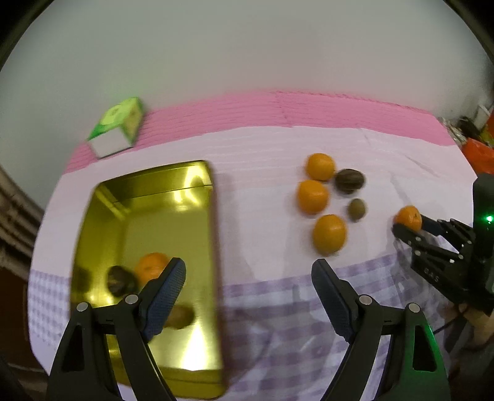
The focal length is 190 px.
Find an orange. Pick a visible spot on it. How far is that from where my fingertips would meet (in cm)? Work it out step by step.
Where the fingertips would meet: at (247, 257), depth: about 13.1 cm
Orange: at (312, 195), depth: about 19.5 cm
Ahead = object depth - fingertip depth = 19.5 - 13.1 = 6.4 cm
Right of the fingertips: about 7.0 cm
Down from the fingertips: about -4.8 cm
Total distance = sqrt(ahead^2 + right^2 + down^2) = sqrt(6.4^2 + 7.0^2 + (-4.8)^2) = 10.6 cm
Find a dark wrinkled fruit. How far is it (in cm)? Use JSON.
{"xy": [349, 180], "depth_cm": 20.7}
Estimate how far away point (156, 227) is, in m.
0.22
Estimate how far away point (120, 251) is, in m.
0.20
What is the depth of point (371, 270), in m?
0.17
